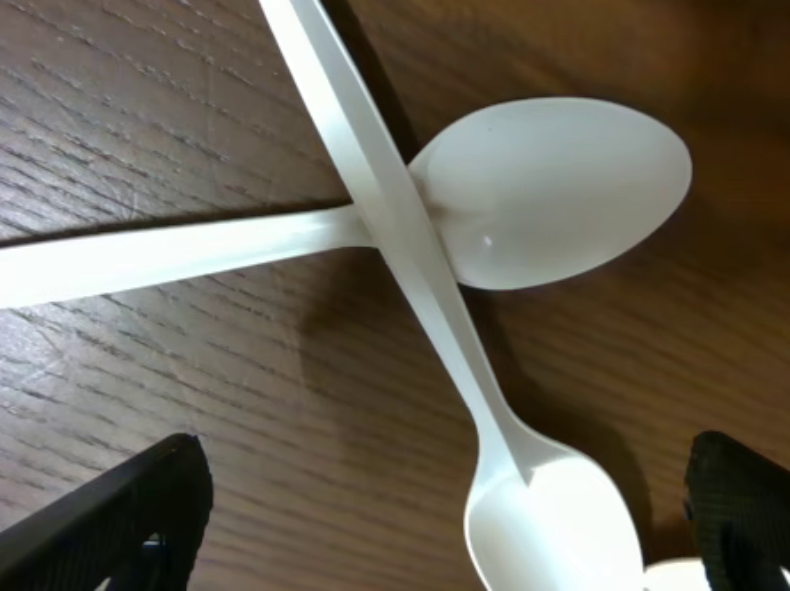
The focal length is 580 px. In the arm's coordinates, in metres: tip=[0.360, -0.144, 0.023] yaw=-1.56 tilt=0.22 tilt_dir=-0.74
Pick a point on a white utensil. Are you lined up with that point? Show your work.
White utensil: pixel (551, 529)
Going straight down, the gripper lands at: (412, 384)
Offset right in the picture ≈ 0.033 m
Offset up in the picture ≈ -0.038 m
Picture right, in the arm's axes = (cos(yaw), sin(yaw)) = (cos(-1.56), sin(-1.56)) = (0.011, -1.000)
Picture up, in the arm's axes = (-sin(yaw), cos(yaw)) = (1.000, 0.011)
Move = offset right × picture right + offset up × picture up = 0.033 × (0.011, -1.000) + (-0.038) × (1.000, 0.011) = (-0.038, -0.033) m
New position = tip + move = (0.360, -0.144) + (-0.038, -0.033) = (0.322, -0.177) m
Distance to move = √((-0.038)² + (-0.033)²) = 0.050 m
Lined up (within 0.02 m)? 0.050 ≥ 0.02, so no
